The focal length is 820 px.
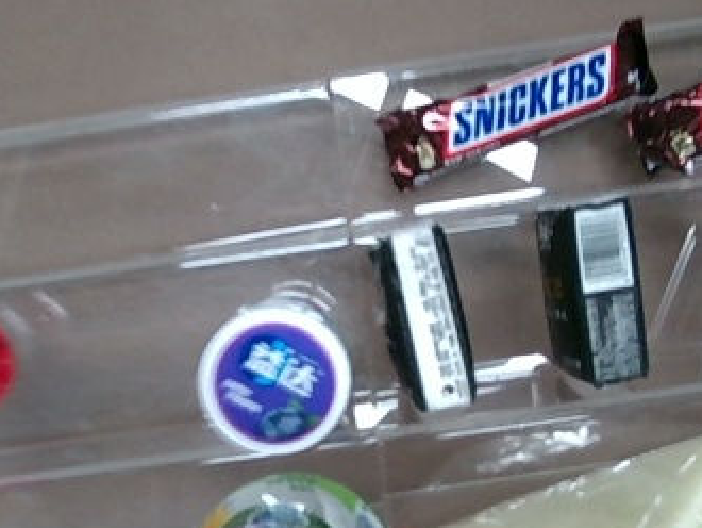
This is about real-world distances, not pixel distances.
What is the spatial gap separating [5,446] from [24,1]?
249mm

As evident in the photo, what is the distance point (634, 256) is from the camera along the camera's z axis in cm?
32.7

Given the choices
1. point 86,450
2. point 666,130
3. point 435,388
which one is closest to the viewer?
point 435,388

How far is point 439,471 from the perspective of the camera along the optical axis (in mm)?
461

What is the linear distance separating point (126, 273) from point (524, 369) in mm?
231

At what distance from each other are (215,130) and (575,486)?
27.3cm

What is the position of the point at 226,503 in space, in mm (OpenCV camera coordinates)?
(-30, 59, 195)

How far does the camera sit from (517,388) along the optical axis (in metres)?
0.460

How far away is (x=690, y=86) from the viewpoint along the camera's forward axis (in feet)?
1.529

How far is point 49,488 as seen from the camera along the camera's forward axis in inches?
18.10

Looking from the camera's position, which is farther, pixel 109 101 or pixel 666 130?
pixel 109 101

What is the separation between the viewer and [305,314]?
299 millimetres

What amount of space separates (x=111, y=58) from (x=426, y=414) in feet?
0.891

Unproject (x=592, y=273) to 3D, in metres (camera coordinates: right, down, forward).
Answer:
(0.095, 0.004, 0.327)

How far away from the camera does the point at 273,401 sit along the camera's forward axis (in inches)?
11.66

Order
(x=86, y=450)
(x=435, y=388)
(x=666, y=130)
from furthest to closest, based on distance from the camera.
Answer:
1. (x=86, y=450)
2. (x=666, y=130)
3. (x=435, y=388)

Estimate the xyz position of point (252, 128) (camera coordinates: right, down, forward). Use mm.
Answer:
(-55, -74, 462)

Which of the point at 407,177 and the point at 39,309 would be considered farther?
the point at 39,309

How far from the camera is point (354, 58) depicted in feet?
1.522

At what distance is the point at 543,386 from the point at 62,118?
0.307m

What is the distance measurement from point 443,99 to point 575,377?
0.158 m

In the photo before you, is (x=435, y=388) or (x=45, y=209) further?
(x=45, y=209)

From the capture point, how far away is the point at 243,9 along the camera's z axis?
463mm
